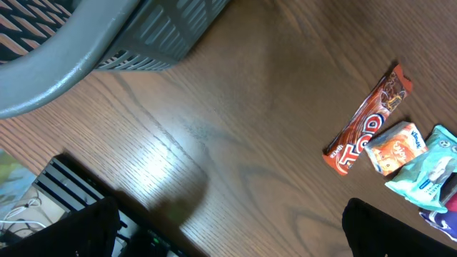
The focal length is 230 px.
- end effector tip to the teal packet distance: 368 millimeters
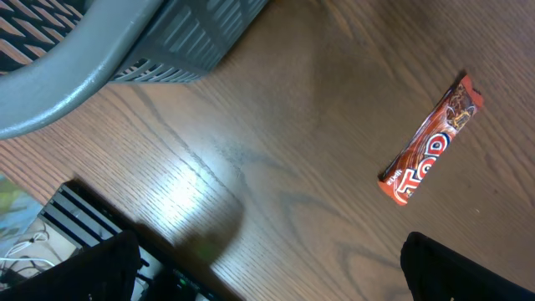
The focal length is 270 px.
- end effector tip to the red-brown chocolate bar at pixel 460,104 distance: 366 millimeters
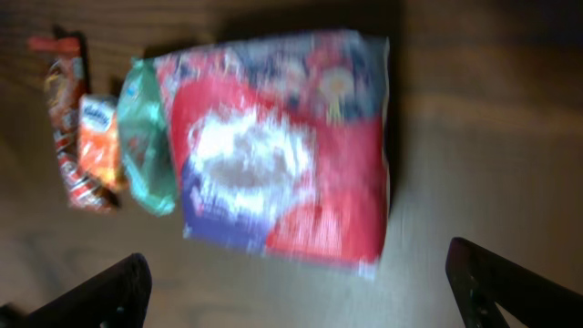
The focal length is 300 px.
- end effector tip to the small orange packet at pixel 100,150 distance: 225 millimeters
